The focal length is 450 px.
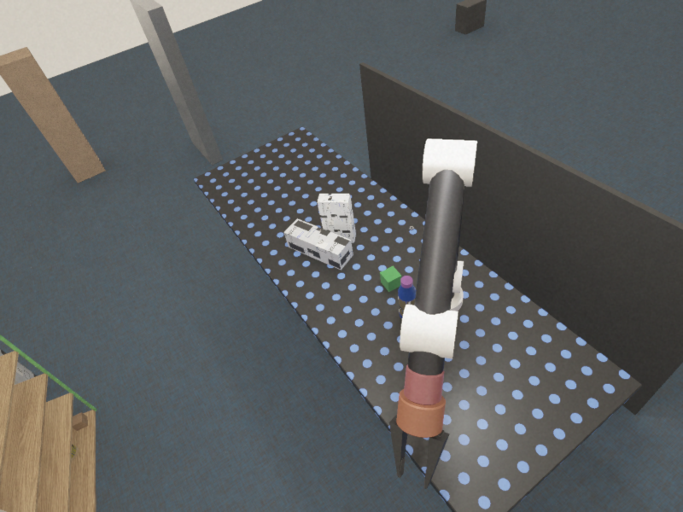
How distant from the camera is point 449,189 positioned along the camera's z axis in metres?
0.802

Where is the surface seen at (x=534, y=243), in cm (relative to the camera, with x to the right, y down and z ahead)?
(68.8, -4.4, 159.1)

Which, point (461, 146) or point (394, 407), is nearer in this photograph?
point (461, 146)

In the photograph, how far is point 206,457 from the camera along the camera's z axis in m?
1.698

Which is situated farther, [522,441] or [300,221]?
[300,221]

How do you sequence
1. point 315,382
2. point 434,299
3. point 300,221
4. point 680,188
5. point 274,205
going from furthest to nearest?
point 680,188 → point 315,382 → point 274,205 → point 300,221 → point 434,299

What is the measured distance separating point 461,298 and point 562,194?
500 mm

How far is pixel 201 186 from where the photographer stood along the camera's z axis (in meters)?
1.746

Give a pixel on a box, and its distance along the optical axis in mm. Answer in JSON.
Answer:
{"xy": [337, 214], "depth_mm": 1352}

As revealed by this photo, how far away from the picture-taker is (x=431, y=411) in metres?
0.777

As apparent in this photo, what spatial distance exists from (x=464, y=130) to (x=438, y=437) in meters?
1.147

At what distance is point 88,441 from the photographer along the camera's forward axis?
5.881 feet

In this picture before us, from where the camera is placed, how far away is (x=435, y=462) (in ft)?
2.640

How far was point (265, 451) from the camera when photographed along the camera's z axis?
1.684 metres

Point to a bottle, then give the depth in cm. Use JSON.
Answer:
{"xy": [405, 293], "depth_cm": 113.2}

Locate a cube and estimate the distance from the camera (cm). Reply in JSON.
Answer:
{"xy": [390, 278], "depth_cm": 126.2}

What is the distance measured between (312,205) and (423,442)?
0.889 m

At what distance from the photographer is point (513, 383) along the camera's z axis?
105.9 cm

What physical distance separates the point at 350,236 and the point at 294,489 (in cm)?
92.8

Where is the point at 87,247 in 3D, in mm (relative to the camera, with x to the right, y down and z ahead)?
(-1486, -47, 2605)
